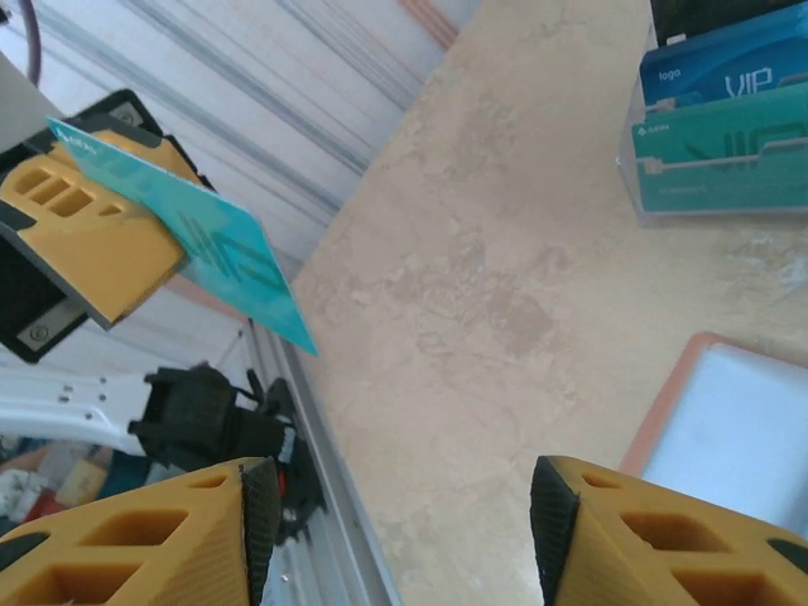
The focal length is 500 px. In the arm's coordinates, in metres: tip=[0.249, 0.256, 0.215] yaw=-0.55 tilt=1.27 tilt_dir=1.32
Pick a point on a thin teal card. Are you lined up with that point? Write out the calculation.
Thin teal card: at (234, 265)
Where the gripper would land if it went straight down: (752, 603)
Gap right in the picture ≈ -0.032 m
Gap up in the picture ≈ 0.056 m
Picture right, in the arm's axes = (cos(yaw), sin(yaw)) = (cos(-0.55), sin(-0.55)) = (0.853, -0.523)
Picture up, in the arm's axes = (-sin(yaw), cos(yaw)) = (0.523, 0.853)
Move = gap right × picture right + gap up × picture up = -0.032 × (0.853, -0.523) + 0.056 × (0.523, 0.853) = (0.002, 0.065) m
New position = tip + move = (0.249, 0.256) + (0.002, 0.065) = (0.251, 0.321) m
Length of the move = √(0.002² + 0.065²) = 0.065 m
Lined up (within 0.02 m)? 0.065 ≥ 0.02, so no
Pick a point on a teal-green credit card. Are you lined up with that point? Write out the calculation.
Teal-green credit card: at (734, 154)
Where the gripper would land if it went straight down: (752, 603)
Gap right in the picture ≈ 0.081 m, ignoring height (the point only appears left of the landing spot because of the viewpoint)
Gap up in the picture ≈ 0.191 m
Picture right, in the arm's axes = (cos(yaw), sin(yaw)) = (cos(-0.55), sin(-0.55)) = (0.853, -0.523)
Picture up, in the arm's axes = (-sin(yaw), cos(yaw)) = (0.523, 0.853)
Move = gap right × picture right + gap up × picture up = 0.081 × (0.853, -0.523) + 0.191 × (0.523, 0.853) = (0.169, 0.121) m
New position = tip + move = (0.249, 0.256) + (0.169, 0.121) = (0.418, 0.377) m
Length of the move = √(0.169² + 0.121²) = 0.208 m
Lined up (within 0.02 m)? 0.208 ≥ 0.02, so no
